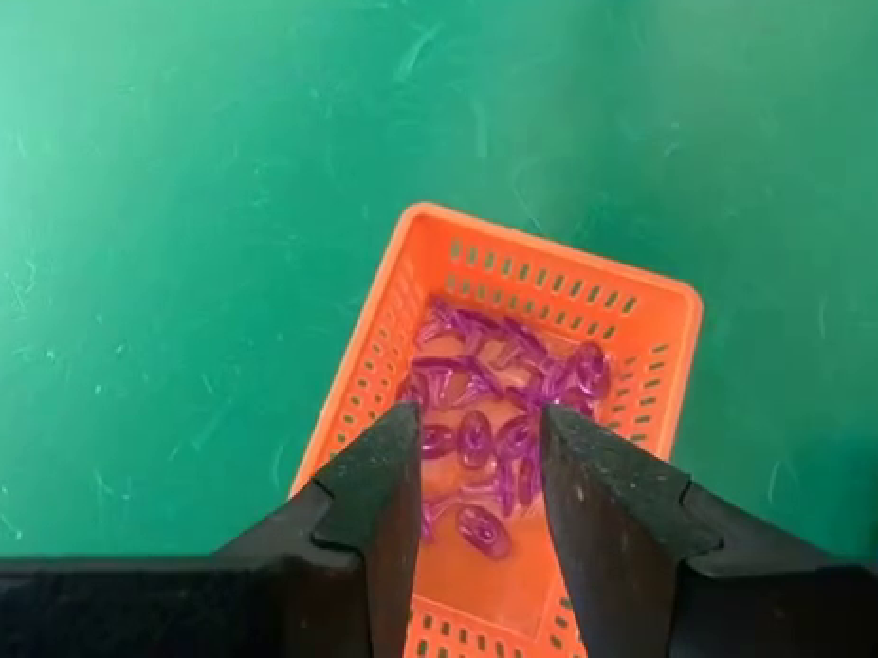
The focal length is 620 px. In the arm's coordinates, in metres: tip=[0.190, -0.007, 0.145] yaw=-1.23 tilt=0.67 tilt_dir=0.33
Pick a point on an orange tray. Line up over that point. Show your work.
Orange tray: at (490, 607)
Spot straight below the gripper: (448, 484)
Offset right in the image ≈ 0.015 m
Offset up in the image ≈ -0.047 m
Image right, in the arm's axes = (cos(yaw), sin(yaw)) = (cos(-1.23), sin(-1.23)) = (0.334, -0.942)
Image up, in the arm's axes = (-sin(yaw), cos(yaw)) = (0.942, 0.334)
Move = offset right · image right + offset up · image up = 0.015 · (0.334, -0.942) + (-0.047) · (0.942, 0.334) = (-0.039, -0.030) m
Target = tip + move = (0.190, -0.007) + (-0.039, -0.030) = (0.151, -0.037) m
Length of the move = √((-0.039)² + (-0.030)²) = 0.049 m
Already lined up (within 0.02 m)? 0.049 ≥ 0.02, so no
